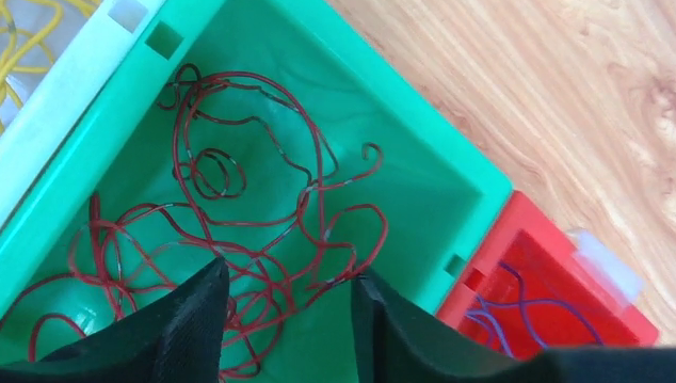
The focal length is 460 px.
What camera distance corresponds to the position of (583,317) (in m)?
0.217

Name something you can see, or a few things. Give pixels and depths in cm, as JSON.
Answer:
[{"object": "green bin", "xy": [416, 159], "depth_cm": 16.0}, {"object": "red bin", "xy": [544, 228], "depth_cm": 17.0}]

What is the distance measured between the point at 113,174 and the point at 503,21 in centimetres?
20.4

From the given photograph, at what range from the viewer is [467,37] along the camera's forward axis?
238mm

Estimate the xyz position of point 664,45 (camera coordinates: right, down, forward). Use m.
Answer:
(0.202, -0.090, 0.299)

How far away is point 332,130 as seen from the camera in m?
0.190

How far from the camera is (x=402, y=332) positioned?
0.085 meters

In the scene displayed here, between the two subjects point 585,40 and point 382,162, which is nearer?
point 382,162

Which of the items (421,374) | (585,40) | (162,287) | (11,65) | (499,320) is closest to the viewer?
(421,374)

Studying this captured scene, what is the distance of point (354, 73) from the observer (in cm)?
13.0

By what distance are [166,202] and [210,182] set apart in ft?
0.064

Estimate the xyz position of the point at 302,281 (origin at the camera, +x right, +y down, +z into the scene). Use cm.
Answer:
(-1.6, 3.9, 19.8)

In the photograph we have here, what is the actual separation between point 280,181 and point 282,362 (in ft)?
0.253

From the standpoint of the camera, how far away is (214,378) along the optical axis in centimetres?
12.3

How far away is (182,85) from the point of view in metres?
0.175

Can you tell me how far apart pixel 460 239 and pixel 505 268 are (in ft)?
0.277

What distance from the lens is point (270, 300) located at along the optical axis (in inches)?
7.82

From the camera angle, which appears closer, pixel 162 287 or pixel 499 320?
pixel 162 287
